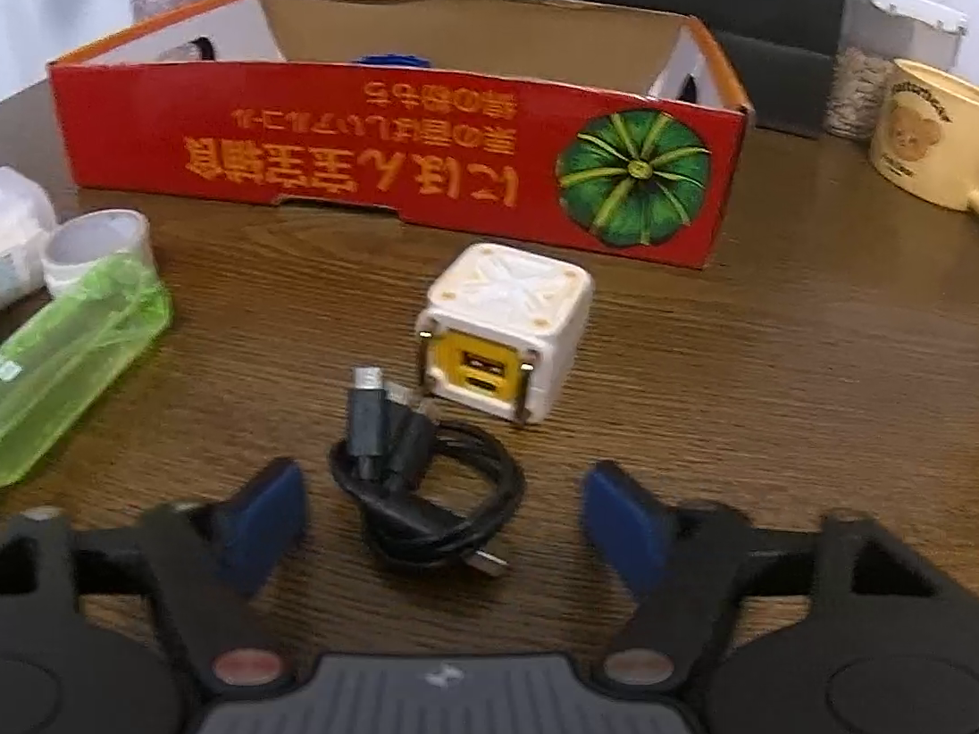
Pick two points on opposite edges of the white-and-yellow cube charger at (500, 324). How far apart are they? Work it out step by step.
True span ≈ 5.0 cm
Edges: (470, 406), (528, 252)
Span in the image = √((528 − 470)² + (406 − 252)²) = 165 px
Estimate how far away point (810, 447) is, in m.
0.18
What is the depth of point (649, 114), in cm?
22.9
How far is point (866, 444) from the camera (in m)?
0.18
